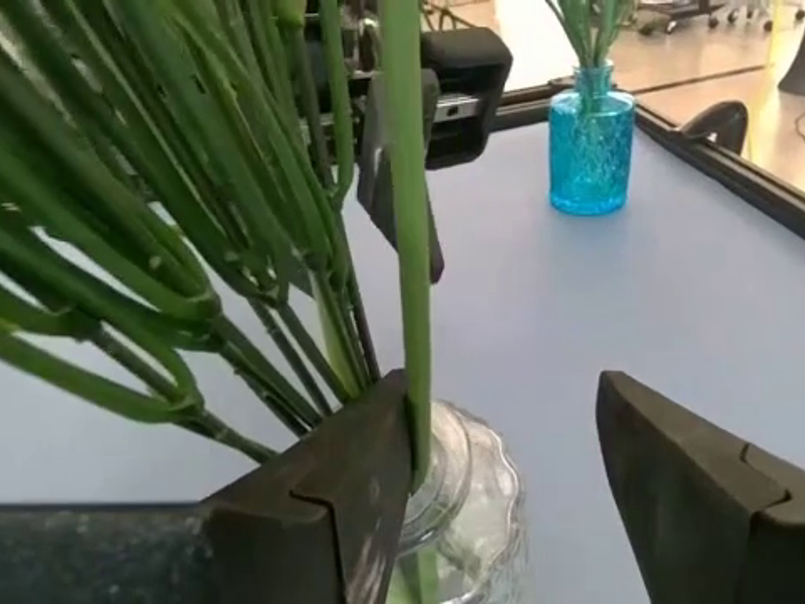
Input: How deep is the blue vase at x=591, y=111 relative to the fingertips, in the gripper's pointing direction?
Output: Roughly 13 inches ahead of the tips.
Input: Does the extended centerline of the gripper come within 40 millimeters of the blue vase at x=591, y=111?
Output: No.
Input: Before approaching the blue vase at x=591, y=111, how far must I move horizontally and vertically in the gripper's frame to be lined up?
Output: You'd move 3 inches to the right and 2 inches up.
